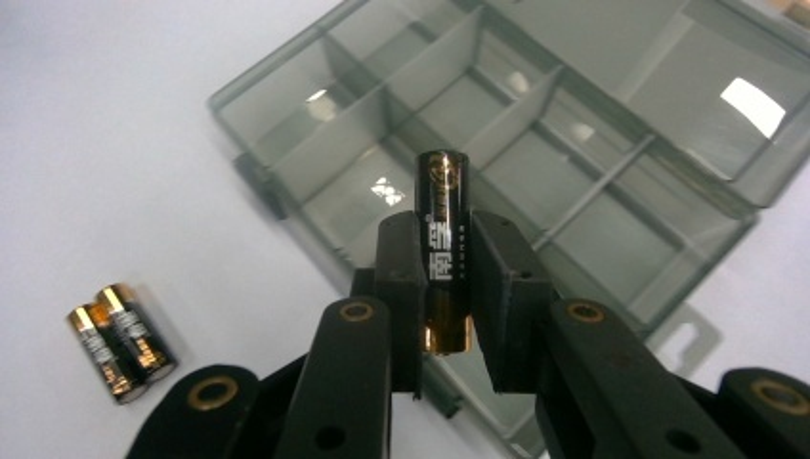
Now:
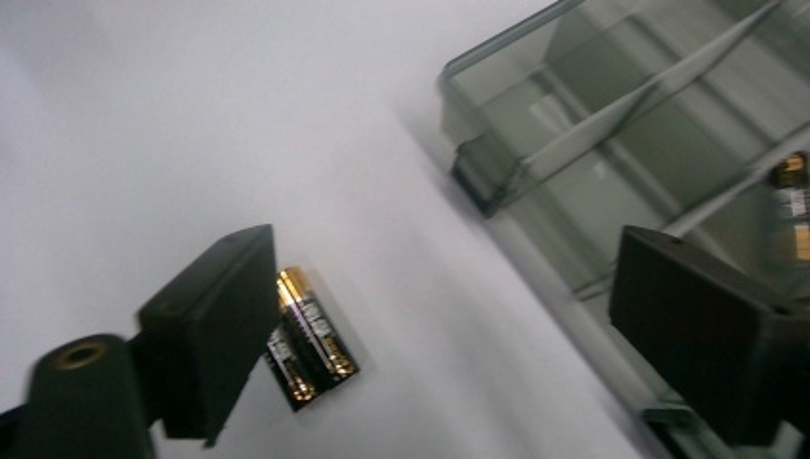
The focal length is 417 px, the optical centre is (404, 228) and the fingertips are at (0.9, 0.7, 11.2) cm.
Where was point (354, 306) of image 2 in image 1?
[176, 308]
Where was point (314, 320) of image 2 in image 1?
[130, 325]
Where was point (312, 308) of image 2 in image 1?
[130, 316]
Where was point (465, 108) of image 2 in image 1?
[228, 133]
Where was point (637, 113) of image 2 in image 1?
[392, 113]
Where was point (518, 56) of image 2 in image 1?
[310, 71]
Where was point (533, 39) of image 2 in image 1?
[305, 60]
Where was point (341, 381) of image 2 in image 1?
[152, 373]
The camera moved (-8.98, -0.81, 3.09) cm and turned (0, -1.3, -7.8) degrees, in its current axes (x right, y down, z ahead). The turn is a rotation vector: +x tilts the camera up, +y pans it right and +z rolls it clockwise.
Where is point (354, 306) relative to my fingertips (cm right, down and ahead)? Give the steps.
In image 1: (176, 308)
Lens distortion: small
Without the rotation = (176, 308) rotated by (0, 1.3, 7.8) degrees = (180, 276)
Parallax in x = 180 − 354 = -174 px
Pixels from centre = 180 − 404 = -224 px
Depth = (focal length × move right − pixels from centre × move ahead) / parallax = (417 × (-8.98) − (-224) × 3.09) / (-174) = (-3744.66 − (-692.16)) / (-174) = -3052.5 / (-174) = 17.5 cm
Right of the camera = (x − centre x) × depth / focal length = (354 − 404) × 17.5 / 417 = -2.1 cm
Down from the camera = (y − centre y) × depth / focal length = (306 − 228) × 17.5 / 417 = 3.3 cm
Offset = (right, down, depth) − fingertips = (-2.1, 3.3, 17.5) − (0.9, 0.7, 11.2) = (-3.0, 2.6, 6.3) cm
Is that point where the fingertips would close? no
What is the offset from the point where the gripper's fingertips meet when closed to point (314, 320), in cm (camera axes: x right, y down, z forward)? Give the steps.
In image 1: (130, 325)
Lens distortion: small
Without the rotation = (130, 325) rotated by (0, 1.3, 7.8) degrees = (133, 287)
Parallax in x = 133 − 314 = -181 px
Pixels from centre = 133 − 404 = -271 px
Depth = (focal length × move right − pixels from centre × move ahead) / parallax = (417 × (-8.98) − (-271) × 3.09) / (-181) = (-3744.66 − (-837.39)) / (-181) = -2907.27 / (-181) = 16.1 cm
Right of the camera = (x − centre x) × depth / focal length = (314 − 404) × 16.1 / 417 = -3.5 cm
Down from the camera = (y − centre y) × depth / focal length = (320 − 228) × 16.1 / 417 = 3.6 cm
Offset = (right, down, depth) − fingertips = (-3.5, 3.6, 16.1) − (0.9, 0.7, 11.2) = (-4.4, 2.9, 4.9) cm
Is that point where the fingertips would close? no
